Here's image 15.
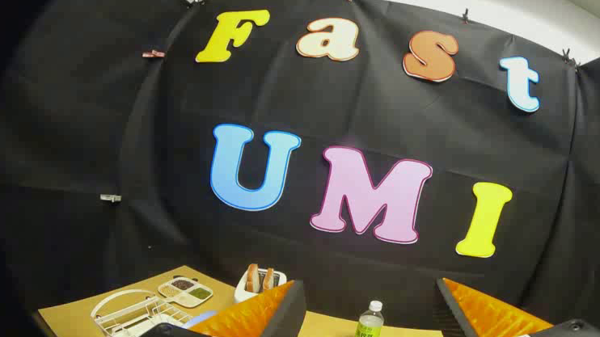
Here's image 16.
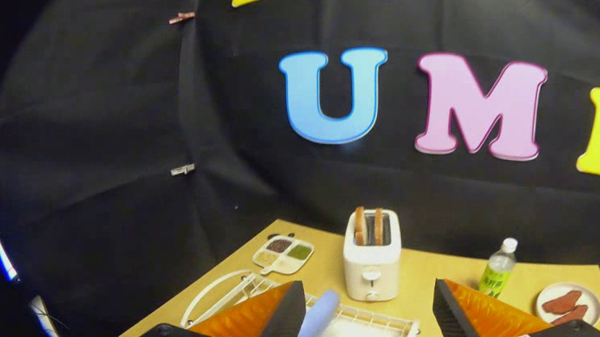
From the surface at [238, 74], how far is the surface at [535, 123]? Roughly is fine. about 96 cm
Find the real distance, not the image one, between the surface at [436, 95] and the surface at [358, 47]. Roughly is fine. about 27 cm
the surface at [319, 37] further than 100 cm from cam no
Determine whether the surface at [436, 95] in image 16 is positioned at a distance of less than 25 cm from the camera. no
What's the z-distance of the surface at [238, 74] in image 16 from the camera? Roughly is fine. about 90 cm
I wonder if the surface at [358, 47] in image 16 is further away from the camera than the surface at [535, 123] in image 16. yes
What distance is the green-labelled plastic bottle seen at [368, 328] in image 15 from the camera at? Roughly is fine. about 48 cm
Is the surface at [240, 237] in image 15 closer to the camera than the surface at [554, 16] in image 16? no
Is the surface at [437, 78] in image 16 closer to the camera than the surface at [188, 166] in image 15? yes
